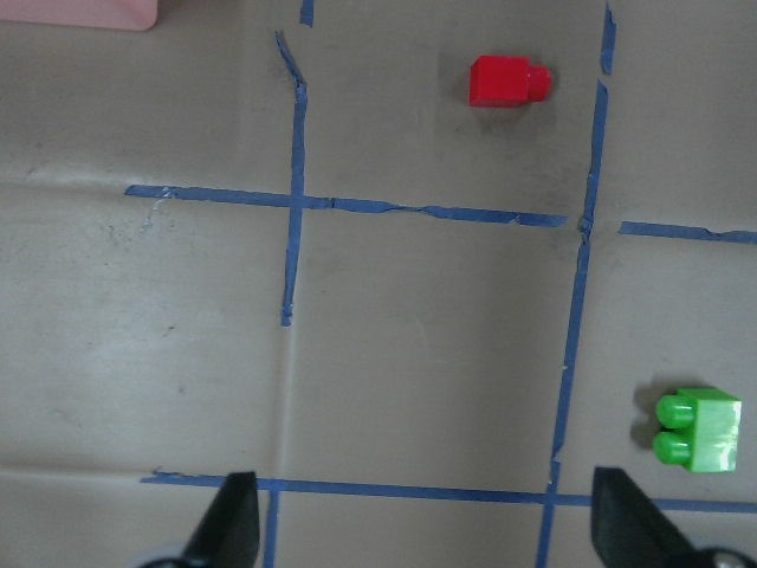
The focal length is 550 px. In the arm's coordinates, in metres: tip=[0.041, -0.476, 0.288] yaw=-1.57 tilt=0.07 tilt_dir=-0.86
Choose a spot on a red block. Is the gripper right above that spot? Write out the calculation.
Red block: pixel (503, 82)
Going straight down, the gripper lands at: (381, 334)
Offset right in the picture ≈ 0.090 m
Offset up in the picture ≈ 0.189 m
Picture right, in the arm's axes = (cos(yaw), sin(yaw)) = (cos(-1.57), sin(-1.57)) = (0.001, -1.000)
Picture up, in the arm's axes = (-sin(yaw), cos(yaw)) = (1.000, 0.001)
Move = offset right × picture right + offset up × picture up = 0.090 × (0.001, -1.000) + 0.189 × (1.000, 0.001) = (0.189, -0.090) m
New position = tip + move = (0.041, -0.476) + (0.189, -0.090) = (0.230, -0.566) m
Length of the move = √(0.189² + (-0.090)²) = 0.209 m
Lined up (within 0.02 m)? 0.209 ≥ 0.02, so no
